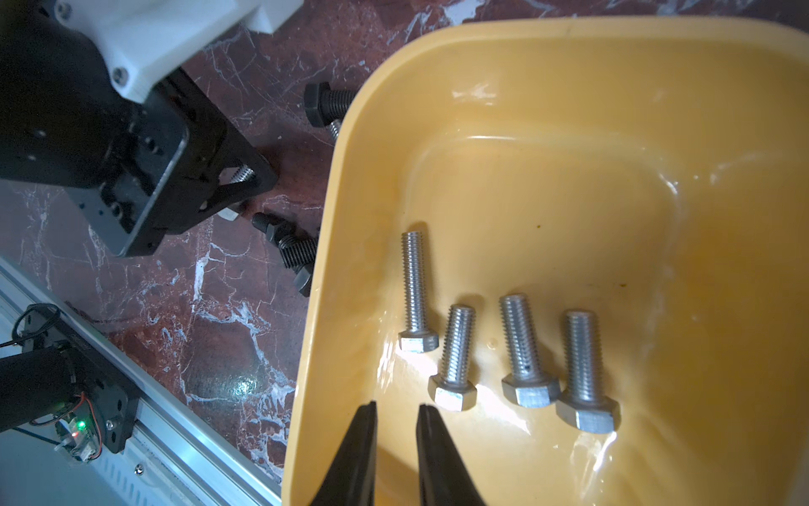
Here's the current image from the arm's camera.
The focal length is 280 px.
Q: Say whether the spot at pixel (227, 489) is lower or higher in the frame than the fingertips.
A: lower
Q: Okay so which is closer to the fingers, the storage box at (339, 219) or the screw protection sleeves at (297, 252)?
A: storage box
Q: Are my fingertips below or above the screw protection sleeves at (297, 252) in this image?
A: below
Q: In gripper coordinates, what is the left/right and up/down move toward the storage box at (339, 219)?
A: left 2.6 cm, up 4.4 cm
